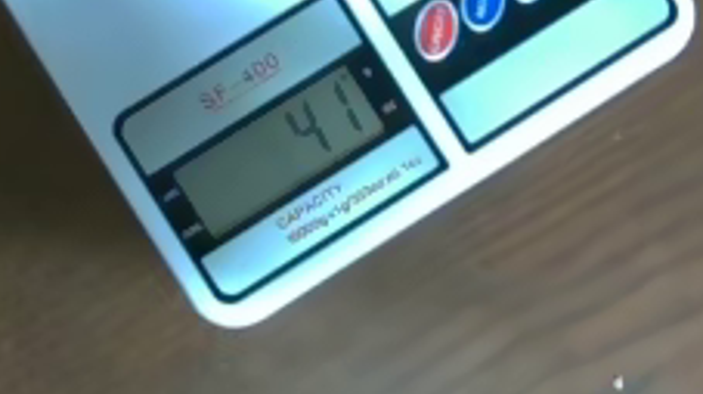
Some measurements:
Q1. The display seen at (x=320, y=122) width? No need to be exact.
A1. 2 centimetres

